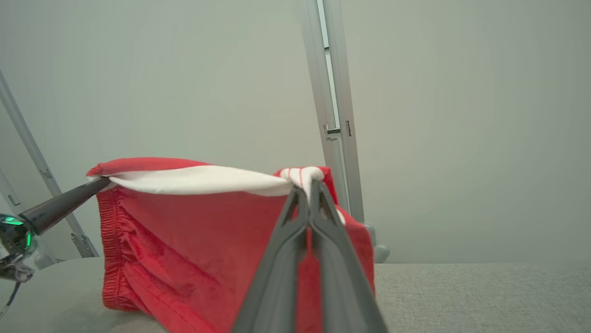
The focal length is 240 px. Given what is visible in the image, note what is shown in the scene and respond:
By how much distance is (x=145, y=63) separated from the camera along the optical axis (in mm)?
597

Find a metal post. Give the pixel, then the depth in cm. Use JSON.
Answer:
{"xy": [332, 115], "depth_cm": 53.6}

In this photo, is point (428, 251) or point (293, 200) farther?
point (428, 251)

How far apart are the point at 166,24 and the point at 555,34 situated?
75.8 cm

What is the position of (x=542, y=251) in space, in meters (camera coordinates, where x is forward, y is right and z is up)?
(0.511, 0.550, -0.190)

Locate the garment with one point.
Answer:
[196, 250]

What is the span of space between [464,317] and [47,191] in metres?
1.239

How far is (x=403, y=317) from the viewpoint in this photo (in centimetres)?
23.0

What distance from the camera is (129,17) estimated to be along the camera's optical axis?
561mm

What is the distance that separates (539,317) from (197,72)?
2.235 ft

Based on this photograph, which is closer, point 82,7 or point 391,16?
point 391,16

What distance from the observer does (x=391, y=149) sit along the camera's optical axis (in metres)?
0.528

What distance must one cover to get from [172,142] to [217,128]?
0.487 feet

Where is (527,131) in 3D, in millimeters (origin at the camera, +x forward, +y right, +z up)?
(446, 444, 68)

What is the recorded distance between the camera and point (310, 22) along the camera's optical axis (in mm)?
480

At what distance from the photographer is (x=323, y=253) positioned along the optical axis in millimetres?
72

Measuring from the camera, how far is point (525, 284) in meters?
0.240

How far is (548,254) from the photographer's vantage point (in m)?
0.508
